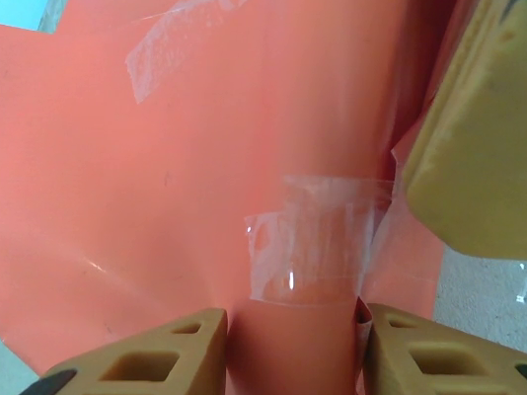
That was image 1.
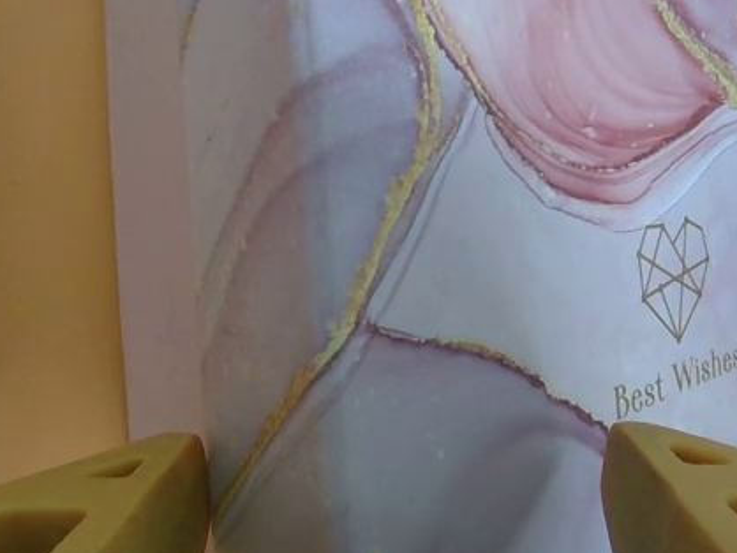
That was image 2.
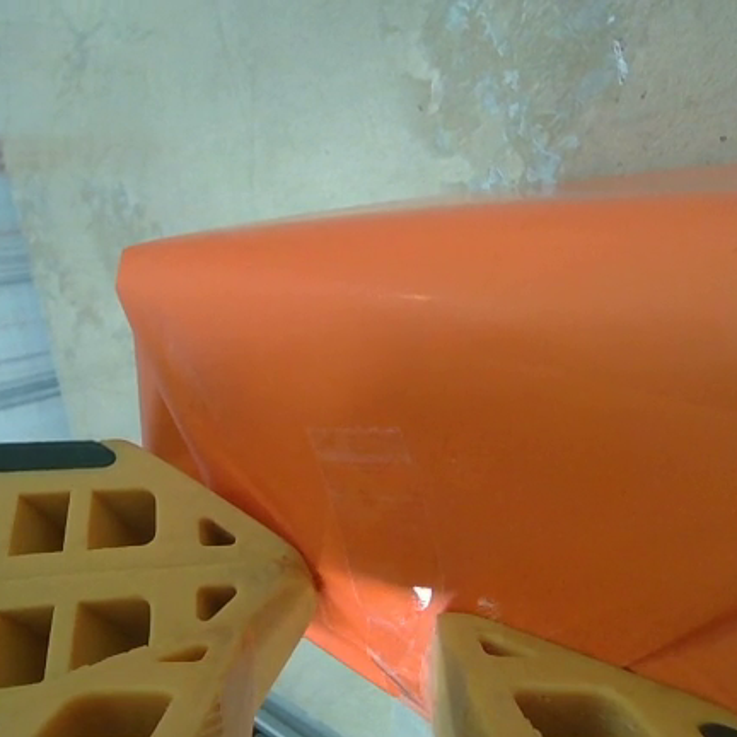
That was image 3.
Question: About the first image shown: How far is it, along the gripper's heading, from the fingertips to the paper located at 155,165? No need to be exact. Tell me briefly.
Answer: Approximately 4cm.

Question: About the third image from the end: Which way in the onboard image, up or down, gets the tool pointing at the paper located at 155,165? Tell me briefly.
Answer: Up, toward the paper located at 155,165.

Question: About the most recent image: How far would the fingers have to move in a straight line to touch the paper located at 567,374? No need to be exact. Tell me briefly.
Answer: About 5cm.

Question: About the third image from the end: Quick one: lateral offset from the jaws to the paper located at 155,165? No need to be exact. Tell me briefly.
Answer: I'd say 4cm to the left.

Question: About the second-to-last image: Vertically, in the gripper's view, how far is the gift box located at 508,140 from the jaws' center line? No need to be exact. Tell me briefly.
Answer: Move 4cm up.

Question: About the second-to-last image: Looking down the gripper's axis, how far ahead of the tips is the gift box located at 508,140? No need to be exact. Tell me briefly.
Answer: Roughly 2cm.

